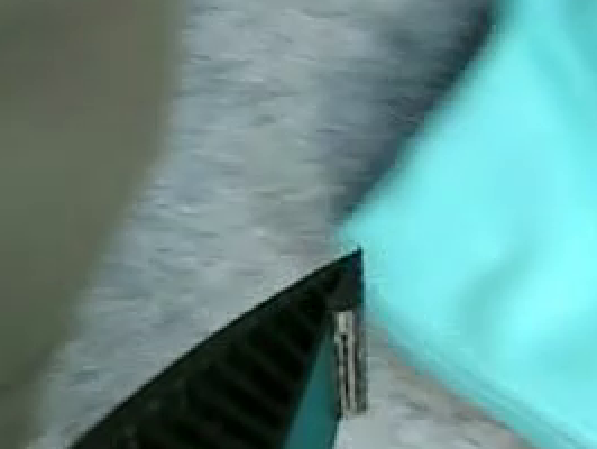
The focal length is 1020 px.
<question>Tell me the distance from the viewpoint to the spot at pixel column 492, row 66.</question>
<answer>The spot at pixel column 492, row 66 is at a depth of 6.9in.</answer>
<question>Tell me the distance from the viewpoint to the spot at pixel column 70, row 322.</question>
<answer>The spot at pixel column 70, row 322 is at a depth of 8.2in.</answer>
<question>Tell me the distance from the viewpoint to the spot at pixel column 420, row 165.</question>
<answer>The spot at pixel column 420, row 165 is at a depth of 7.2in.</answer>
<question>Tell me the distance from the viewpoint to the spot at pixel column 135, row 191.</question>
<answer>The spot at pixel column 135, row 191 is at a depth of 7.6in.</answer>
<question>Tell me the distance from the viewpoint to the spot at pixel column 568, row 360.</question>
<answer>The spot at pixel column 568, row 360 is at a depth of 7.8in.</answer>
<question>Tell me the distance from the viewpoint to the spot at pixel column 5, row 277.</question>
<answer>The spot at pixel column 5, row 277 is at a depth of 7.9in.</answer>
